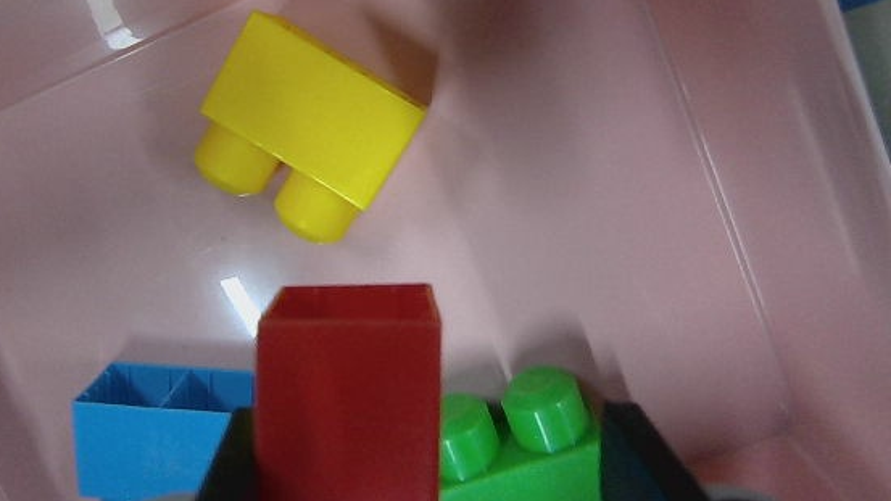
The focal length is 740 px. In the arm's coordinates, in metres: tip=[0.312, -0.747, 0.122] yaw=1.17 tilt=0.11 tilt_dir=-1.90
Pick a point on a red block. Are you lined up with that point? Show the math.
Red block: at (348, 353)
Where the gripper would land: (435, 442)
Error right in the image ≈ -0.016 m
Error up in the image ≈ 0.026 m
Image right, in the arm's axes = (cos(yaw), sin(yaw)) = (cos(1.17), sin(1.17)) = (0.390, 0.921)
Image up, in the arm's axes = (-sin(yaw), cos(yaw)) = (-0.921, 0.390)
Move = error right × image right + error up × image up = -0.016 × (0.390, 0.921) + 0.026 × (-0.921, 0.390) = (-0.030, -0.005) m
New position = tip + move = (0.312, -0.747) + (-0.030, -0.005) = (0.282, -0.752) m
Length of the move = √((-0.030)² + (-0.005)²) = 0.030 m
Lined up (within 0.02 m)? 0.030 ≥ 0.02, so no
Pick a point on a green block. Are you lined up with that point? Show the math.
Green block: at (521, 485)
Where the gripper would land: (435, 442)
Error right in the image ≈ 0.025 m
Error up in the image ≈ -0.056 m
Image right, in the arm's axes = (cos(yaw), sin(yaw)) = (cos(1.17), sin(1.17)) = (0.390, 0.921)
Image up, in the arm's axes = (-sin(yaw), cos(yaw)) = (-0.921, 0.390)
Move = error right × image right + error up × image up = 0.025 × (0.390, 0.921) + (-0.056) × (-0.921, 0.390) = (0.061, 0.001) m
New position = tip + move = (0.312, -0.747) + (0.061, 0.001) = (0.373, -0.746) m
Length of the move = √(0.061² + 0.001²) = 0.061 m
Lined up (within 0.02 m)? 0.061 ≥ 0.02, so no
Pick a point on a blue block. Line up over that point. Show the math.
Blue block: at (152, 424)
Where the gripper would land: (435, 442)
Error right in the image ≈ -0.101 m
Error up in the image ≈ -0.038 m (measured parallel to the ground, though from here the point appears above the landing spot)
Image right, in the arm's axes = (cos(yaw), sin(yaw)) = (cos(1.17), sin(1.17)) = (0.390, 0.921)
Image up, in the arm's axes = (-sin(yaw), cos(yaw)) = (-0.921, 0.390)
Move = error right × image right + error up × image up = -0.101 × (0.390, 0.921) + (-0.038) × (-0.921, 0.390) = (-0.004, -0.108) m
New position = tip + move = (0.312, -0.747) + (-0.004, -0.108) = (0.308, -0.855) m
Length of the move = √((-0.004)² + (-0.108)²) = 0.108 m
Lined up before moving (within 0.02 m)? 0.108 ≥ 0.02, so no
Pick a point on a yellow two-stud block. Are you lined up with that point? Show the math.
Yellow two-stud block: at (287, 102)
Where the gripper would land: (435, 442)
Error right in the image ≈ -0.050 m
Error up in the image ≈ 0.072 m
Image right, in the arm's axes = (cos(yaw), sin(yaw)) = (cos(1.17), sin(1.17)) = (0.390, 0.921)
Image up, in the arm's axes = (-sin(yaw), cos(yaw)) = (-0.921, 0.390)
Move = error right × image right + error up × image up = -0.050 × (0.390, 0.921) + 0.072 × (-0.921, 0.390) = (-0.086, -0.018) m
New position = tip + move = (0.312, -0.747) + (-0.086, -0.018) = (0.226, -0.765) m
Length of the move = √((-0.086)² + (-0.018)²) = 0.088 m
Lined up (within 0.02 m)? 0.088 ≥ 0.02, so no
